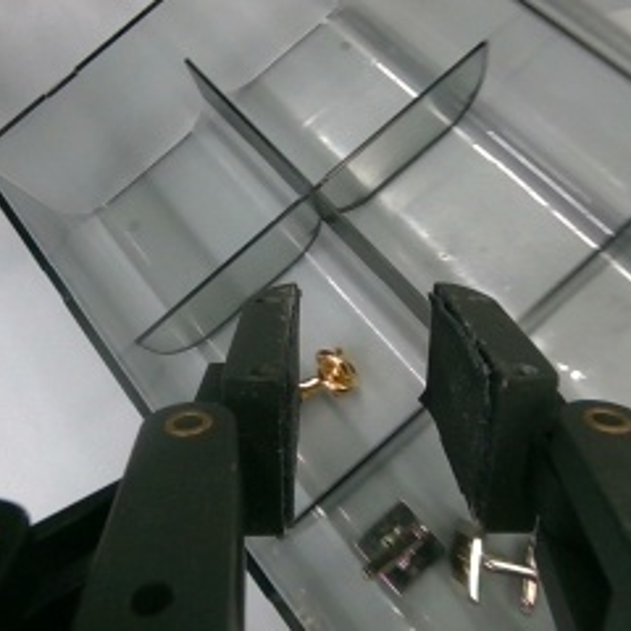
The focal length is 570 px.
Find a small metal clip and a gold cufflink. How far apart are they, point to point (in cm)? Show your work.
Small metal clip: at (400, 548), depth ≈ 14.0 cm
Gold cufflink: at (335, 379), depth ≈ 15.1 cm
Offset in the image plane ≈ 4.3 cm
Depth offset = 15.1 - 14.0 = 1.1 cm
Straight-line distance = sqrt(offset in the image plane^2 + depth offset^2) = sqrt(4.3^2 + 1.1^2) = 4.4 cm
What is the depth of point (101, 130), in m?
0.169
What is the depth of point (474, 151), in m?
0.165
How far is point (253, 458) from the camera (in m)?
0.076
